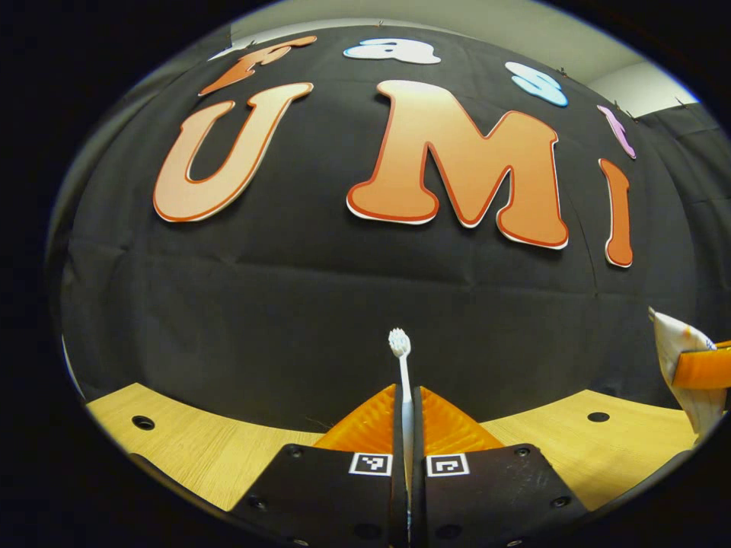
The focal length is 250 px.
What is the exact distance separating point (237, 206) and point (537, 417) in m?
0.73

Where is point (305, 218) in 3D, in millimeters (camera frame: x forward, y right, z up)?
(320, -83, 86)

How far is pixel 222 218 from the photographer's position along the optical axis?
31.5 centimetres

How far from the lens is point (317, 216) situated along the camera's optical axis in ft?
1.05

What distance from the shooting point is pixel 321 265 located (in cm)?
32.3

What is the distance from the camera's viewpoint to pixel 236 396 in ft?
1.05

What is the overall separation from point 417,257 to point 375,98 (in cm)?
33.6

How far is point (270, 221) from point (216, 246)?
0.10 metres

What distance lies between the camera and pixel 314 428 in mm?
331

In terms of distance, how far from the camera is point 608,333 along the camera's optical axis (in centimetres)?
35.5

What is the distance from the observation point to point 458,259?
1.082 ft

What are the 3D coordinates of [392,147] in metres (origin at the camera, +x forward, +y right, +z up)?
(0.318, 0.033, 0.215)

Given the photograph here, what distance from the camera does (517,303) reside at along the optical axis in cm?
34.4

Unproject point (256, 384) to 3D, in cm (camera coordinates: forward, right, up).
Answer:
(32.3, -18.1, -19.4)

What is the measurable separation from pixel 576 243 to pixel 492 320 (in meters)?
0.26

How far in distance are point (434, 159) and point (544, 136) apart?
298 millimetres

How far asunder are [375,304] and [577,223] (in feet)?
1.43

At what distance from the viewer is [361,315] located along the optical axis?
327 millimetres
